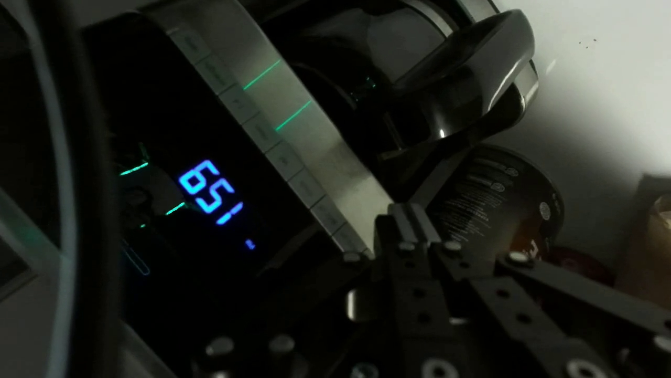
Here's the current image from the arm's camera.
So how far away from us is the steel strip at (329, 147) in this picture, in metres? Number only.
0.210

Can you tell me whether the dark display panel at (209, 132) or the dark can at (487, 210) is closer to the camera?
dark display panel

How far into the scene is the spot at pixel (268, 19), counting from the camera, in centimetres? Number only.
29.3

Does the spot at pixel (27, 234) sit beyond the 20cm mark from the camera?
no

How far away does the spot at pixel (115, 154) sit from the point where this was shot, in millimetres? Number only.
157

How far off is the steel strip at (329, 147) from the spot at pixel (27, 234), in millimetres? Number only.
135

